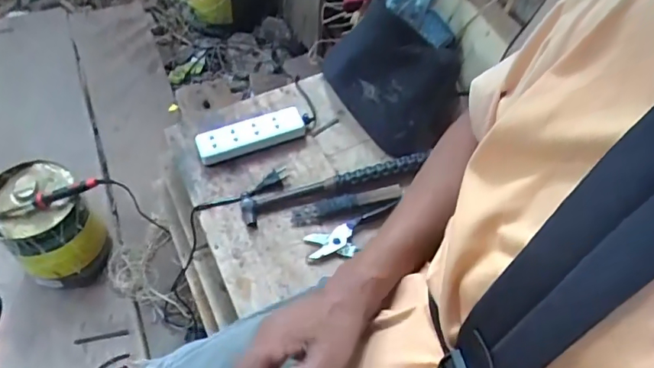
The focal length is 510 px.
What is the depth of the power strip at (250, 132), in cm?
81.3
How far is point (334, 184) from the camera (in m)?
0.755
